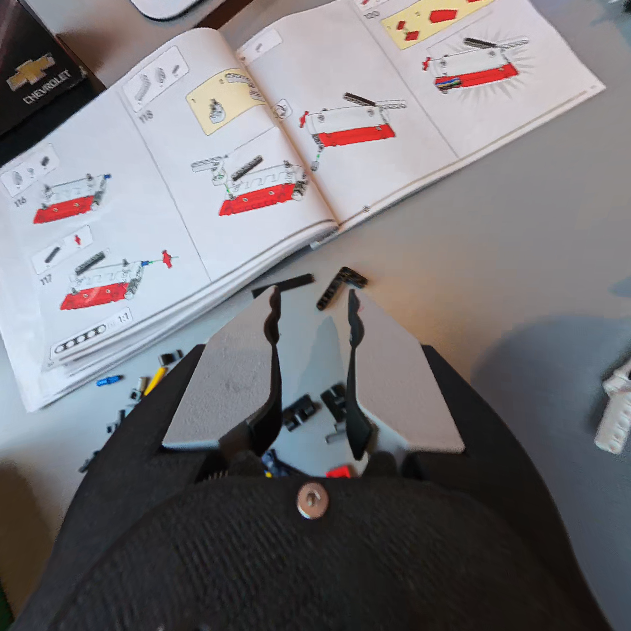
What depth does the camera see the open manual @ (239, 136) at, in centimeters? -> 20.2 cm
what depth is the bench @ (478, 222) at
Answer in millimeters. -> 209 mm
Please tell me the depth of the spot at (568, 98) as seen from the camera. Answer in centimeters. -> 21.6 cm
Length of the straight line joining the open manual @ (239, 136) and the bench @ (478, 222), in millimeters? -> 197 mm
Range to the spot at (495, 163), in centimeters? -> 21.4 cm
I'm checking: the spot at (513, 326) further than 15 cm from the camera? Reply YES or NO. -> YES
